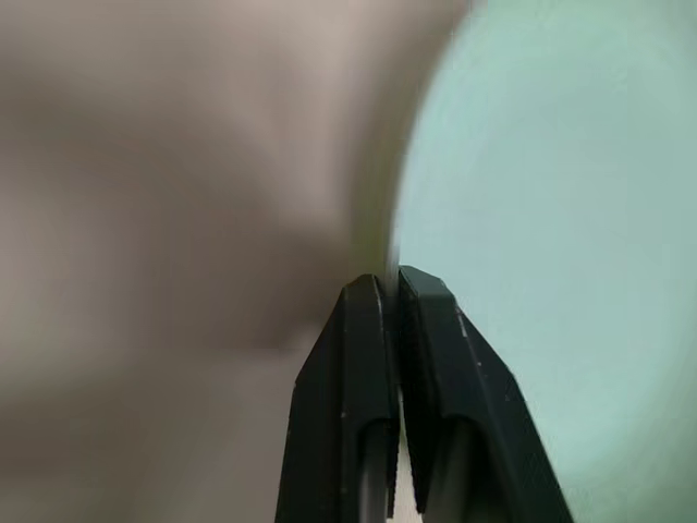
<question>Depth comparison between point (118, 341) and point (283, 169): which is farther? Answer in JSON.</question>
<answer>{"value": "point (283, 169)"}</answer>
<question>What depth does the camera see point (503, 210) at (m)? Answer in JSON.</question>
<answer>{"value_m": 0.122}</answer>
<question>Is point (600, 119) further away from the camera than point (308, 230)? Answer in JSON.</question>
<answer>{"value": true}</answer>
